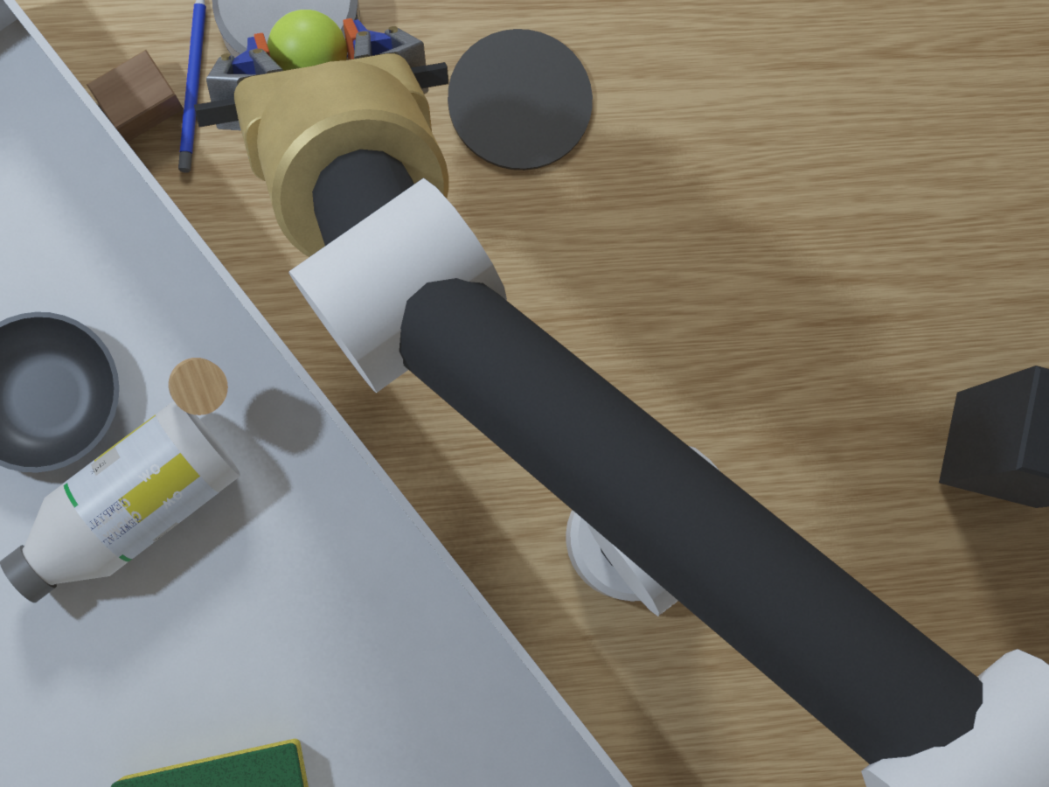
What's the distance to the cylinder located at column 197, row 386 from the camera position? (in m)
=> 0.680 m
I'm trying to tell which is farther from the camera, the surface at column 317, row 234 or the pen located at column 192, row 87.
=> the pen located at column 192, row 87
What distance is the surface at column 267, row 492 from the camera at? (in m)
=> 0.745 m
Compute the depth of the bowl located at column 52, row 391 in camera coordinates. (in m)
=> 0.741 m
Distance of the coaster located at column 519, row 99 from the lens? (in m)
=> 0.786 m
